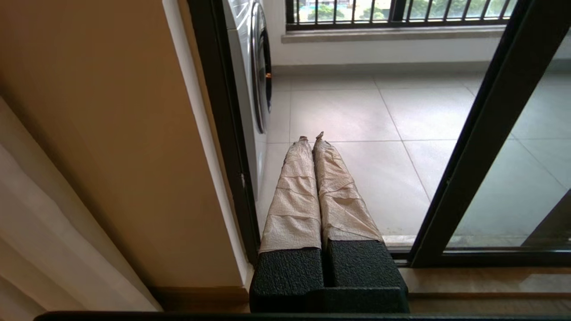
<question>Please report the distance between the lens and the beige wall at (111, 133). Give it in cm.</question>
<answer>The camera is 55.2 cm from the beige wall at (111, 133).</answer>
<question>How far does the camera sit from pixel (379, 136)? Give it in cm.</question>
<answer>It's about 161.8 cm away.</answer>
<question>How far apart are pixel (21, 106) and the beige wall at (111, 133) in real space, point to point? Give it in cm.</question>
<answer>Straight line: 16.0 cm.</answer>
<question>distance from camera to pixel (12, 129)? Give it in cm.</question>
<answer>Depth: 49.3 cm.</answer>
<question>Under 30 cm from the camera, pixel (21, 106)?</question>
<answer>no</answer>
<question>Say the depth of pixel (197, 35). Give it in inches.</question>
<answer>Somewhere near 20.0 in.</answer>
